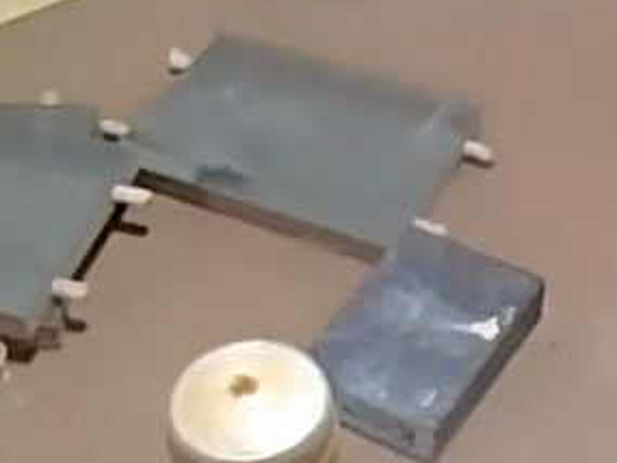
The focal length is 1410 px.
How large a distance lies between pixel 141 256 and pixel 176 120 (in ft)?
0.303

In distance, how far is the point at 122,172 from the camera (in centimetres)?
68.0

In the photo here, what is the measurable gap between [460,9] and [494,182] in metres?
0.151

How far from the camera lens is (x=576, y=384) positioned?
0.610 m

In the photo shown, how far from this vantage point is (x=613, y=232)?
2.210 ft

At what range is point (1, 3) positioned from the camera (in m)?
0.843

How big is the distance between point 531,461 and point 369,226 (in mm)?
147

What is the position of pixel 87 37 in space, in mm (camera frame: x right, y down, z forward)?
(-122, -108, 798)

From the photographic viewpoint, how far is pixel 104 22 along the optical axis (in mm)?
811

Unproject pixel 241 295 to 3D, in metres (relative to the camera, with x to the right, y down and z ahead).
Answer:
(-0.030, 0.029, 0.645)

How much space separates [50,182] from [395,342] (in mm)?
188

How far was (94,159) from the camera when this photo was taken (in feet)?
2.241

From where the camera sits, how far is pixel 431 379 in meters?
0.580

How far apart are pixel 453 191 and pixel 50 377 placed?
213mm

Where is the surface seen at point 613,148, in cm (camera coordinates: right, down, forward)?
(15.8, -4.3, 71.7)

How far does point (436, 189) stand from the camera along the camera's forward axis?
690mm

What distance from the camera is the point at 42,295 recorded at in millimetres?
616
